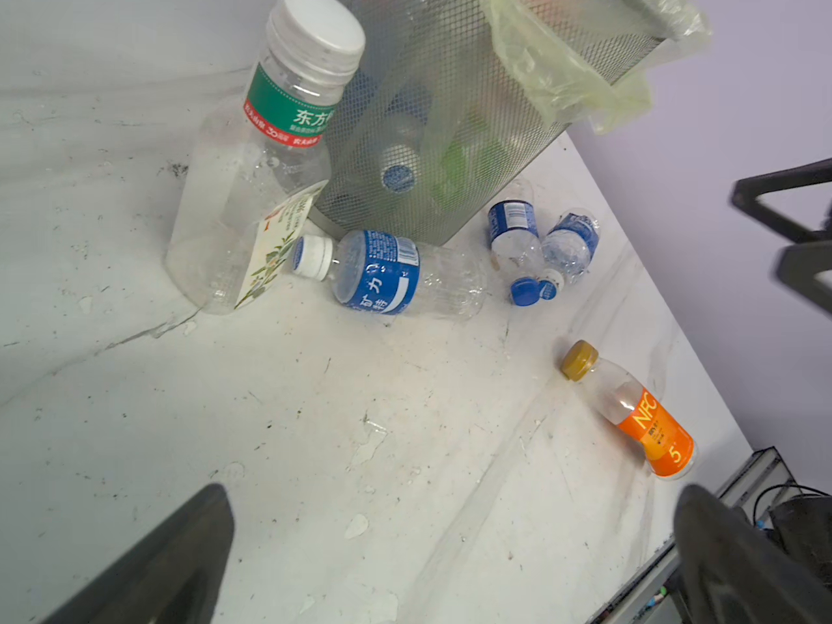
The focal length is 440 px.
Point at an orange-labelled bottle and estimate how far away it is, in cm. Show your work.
Position in the image: (618, 395)
Opposite edges: (614, 423), (648, 390)
Apparent size = sqrt((648 - 614)**2 + (423 - 390)**2) = 47 px
True size ~ 4.9 cm
Depth = focal length * true size / apparent size = 440 * 4.9 / 47 = 45.9 cm
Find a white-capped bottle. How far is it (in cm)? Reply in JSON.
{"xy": [388, 274], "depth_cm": 33.5}
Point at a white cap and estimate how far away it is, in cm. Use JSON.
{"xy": [314, 32], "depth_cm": 18.5}
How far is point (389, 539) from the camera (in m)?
0.29
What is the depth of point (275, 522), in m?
0.26
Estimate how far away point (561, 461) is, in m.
0.42
